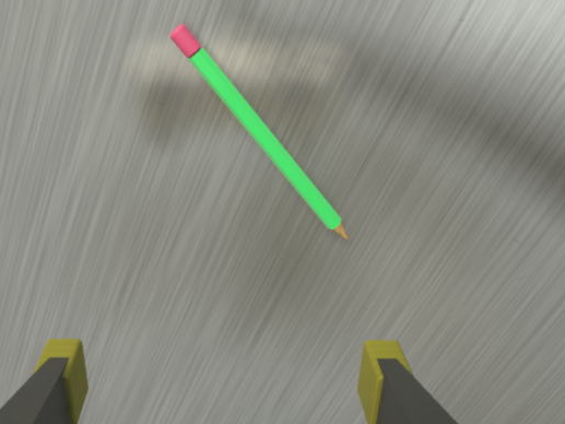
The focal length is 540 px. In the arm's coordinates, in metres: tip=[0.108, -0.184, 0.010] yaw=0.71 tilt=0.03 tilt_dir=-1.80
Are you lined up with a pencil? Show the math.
Pencil: pixel (256, 127)
Going straight down, the gripper lands at: (228, 209)
Offset right in the picture ≈ 0.011 m
Offset up in the picture ≈ 0.039 m
Picture right, in the arm's axes = (cos(yaw), sin(yaw)) = (cos(0.71), sin(0.71)) = (0.758, 0.652)
Picture up, in the arm's axes = (-sin(yaw), cos(yaw)) = (-0.652, 0.758)
Move = offset right × picture right + offset up × picture up = 0.011 × (0.758, 0.652) + 0.039 × (-0.652, 0.758) = (-0.017, 0.037) m
Goal = tip + move = (0.108, -0.184) + (-0.017, 0.037) = (0.091, -0.147) m
Length of the move = √((-0.017)² + 0.037²) = 0.041 m
Lined up (within 0.02 m)? 0.041 ≥ 0.02, so no
